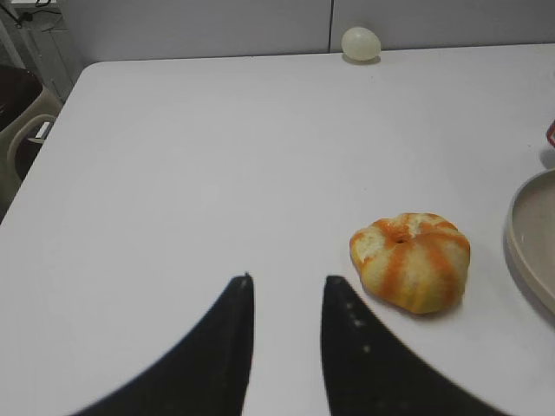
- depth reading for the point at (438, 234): 13.3 inches
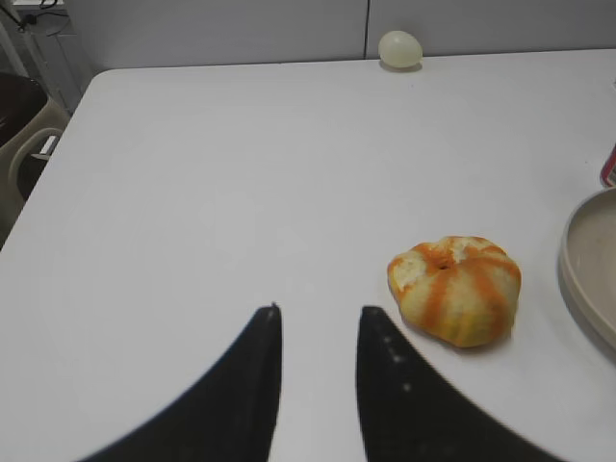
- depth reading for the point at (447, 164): 19.0 inches
